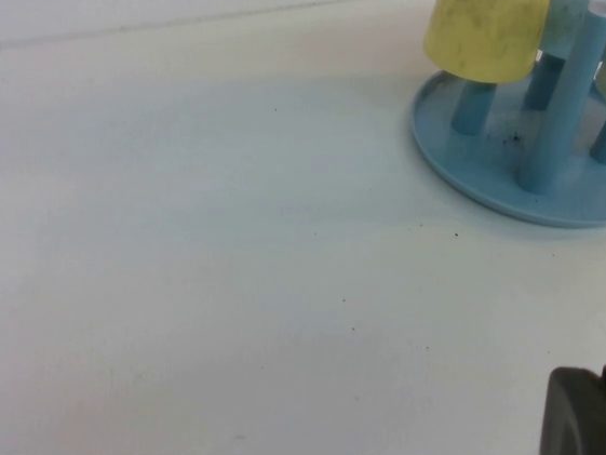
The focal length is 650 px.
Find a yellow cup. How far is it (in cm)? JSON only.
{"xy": [483, 36], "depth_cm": 40.2}
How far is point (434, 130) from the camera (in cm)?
48.1
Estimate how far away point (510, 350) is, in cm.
35.6
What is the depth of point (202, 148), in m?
0.45
